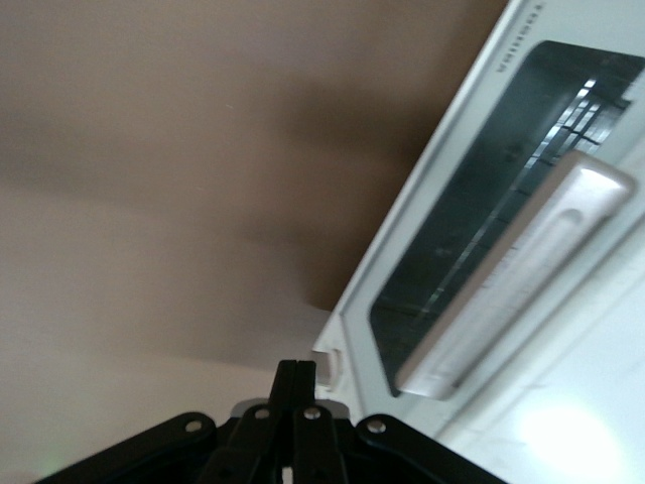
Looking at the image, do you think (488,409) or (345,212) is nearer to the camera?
(488,409)

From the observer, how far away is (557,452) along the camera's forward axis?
0.216 meters

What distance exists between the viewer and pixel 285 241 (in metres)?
0.360

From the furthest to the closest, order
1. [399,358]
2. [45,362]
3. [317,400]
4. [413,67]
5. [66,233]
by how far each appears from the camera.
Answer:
[45,362] → [66,233] → [413,67] → [399,358] → [317,400]

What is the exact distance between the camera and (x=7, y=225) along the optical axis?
0.311m

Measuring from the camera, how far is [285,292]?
1.293 ft

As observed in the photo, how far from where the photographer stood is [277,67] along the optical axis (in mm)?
278

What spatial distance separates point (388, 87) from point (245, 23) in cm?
11.2

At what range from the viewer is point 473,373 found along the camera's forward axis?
0.188 meters

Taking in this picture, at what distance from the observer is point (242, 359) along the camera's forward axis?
17.30 inches

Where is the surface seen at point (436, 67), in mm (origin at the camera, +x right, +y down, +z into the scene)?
(84, -134, 294)

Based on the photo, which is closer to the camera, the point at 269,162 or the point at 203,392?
the point at 269,162

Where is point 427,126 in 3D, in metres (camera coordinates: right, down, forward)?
(0.083, -0.095, 0.319)

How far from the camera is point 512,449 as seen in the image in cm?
20.6

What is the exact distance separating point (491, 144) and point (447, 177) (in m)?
0.035

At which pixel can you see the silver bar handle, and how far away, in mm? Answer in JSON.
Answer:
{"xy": [509, 287], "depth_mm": 163}

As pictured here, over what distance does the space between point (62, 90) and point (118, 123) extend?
3.8cm

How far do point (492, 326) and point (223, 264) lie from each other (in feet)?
0.841
